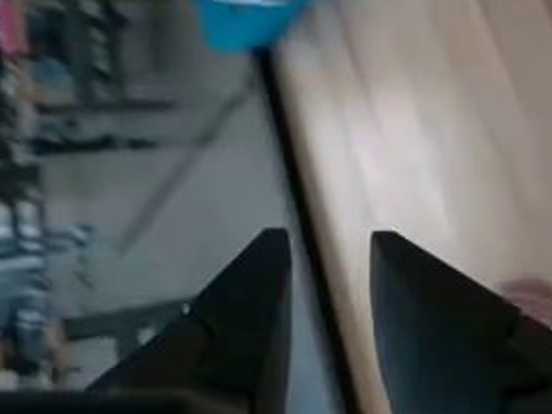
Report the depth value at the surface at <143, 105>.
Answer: Looks like 3660 mm.
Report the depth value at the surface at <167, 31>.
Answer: Looks like 3675 mm.
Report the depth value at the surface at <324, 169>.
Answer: Looks like 612 mm.
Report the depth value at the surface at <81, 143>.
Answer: Looks like 3749 mm.
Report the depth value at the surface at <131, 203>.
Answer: Looks like 3815 mm.
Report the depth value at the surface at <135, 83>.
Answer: Looks like 3658 mm.
